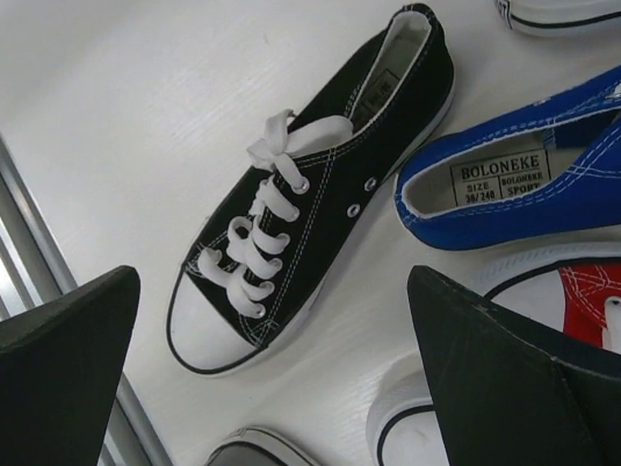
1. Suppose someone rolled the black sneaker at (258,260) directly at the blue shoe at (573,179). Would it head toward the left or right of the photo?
right
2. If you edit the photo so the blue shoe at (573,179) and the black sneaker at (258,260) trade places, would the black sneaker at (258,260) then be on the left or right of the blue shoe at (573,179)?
right
